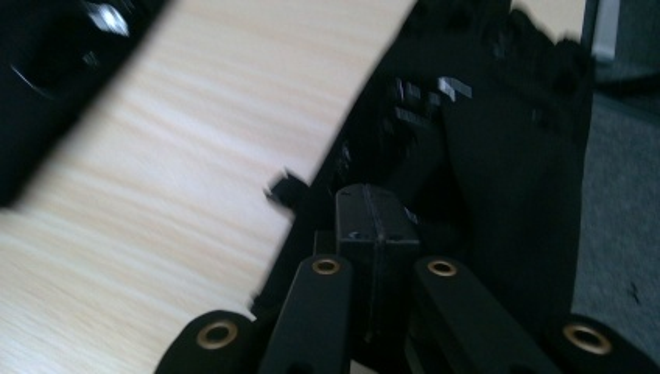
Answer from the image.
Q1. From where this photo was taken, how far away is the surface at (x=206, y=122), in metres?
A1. About 0.153 metres from the camera.

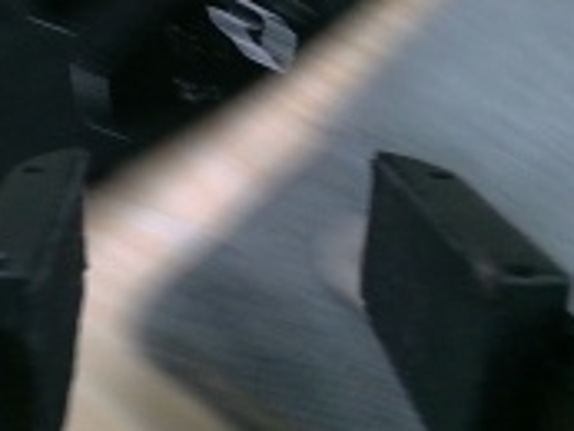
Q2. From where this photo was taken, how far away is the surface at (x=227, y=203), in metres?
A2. About 0.171 metres from the camera.

